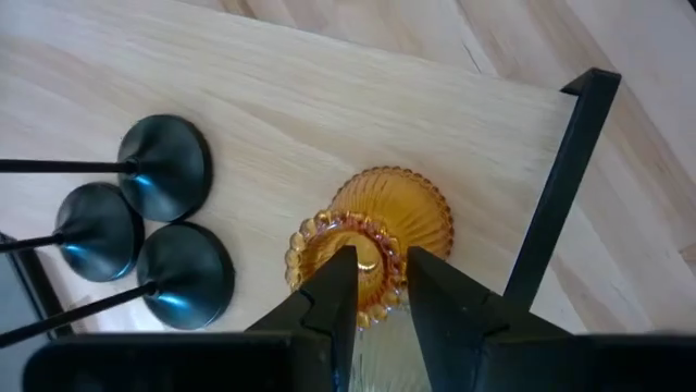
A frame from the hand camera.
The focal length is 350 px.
| end effector lateral offset to the black candle stick holder at column 98, row 235 | Left: 171 millimetres. |
| the black candle stick holder at column 98, row 235 camera distance | 221 millimetres. |
